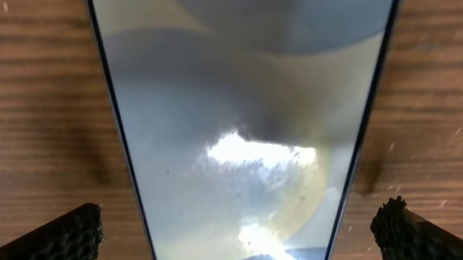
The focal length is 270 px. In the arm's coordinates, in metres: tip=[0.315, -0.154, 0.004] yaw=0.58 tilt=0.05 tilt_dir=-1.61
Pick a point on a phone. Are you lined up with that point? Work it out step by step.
Phone: at (243, 54)
Where the gripper would land: (229, 201)
Offset right in the image ≈ 0.003 m
Offset up in the image ≈ 0.056 m
Image right, in the arm's axes = (cos(yaw), sin(yaw)) = (cos(0.58), sin(0.58)) = (0.836, 0.548)
Image up, in the arm's axes = (-sin(yaw), cos(yaw)) = (-0.548, 0.836)
Move = offset right * image right + offset up * image up = 0.003 * (0.836, 0.548) + 0.056 * (-0.548, 0.836) = (-0.028, 0.048) m
Target = tip + move = (0.315, -0.154) + (-0.028, 0.048) = (0.287, -0.106) m
Distance to move = sqrt((-0.028)^2 + 0.048^2) = 0.056 m
Lined up (within 0.02 m)? 0.056 >= 0.02, so no
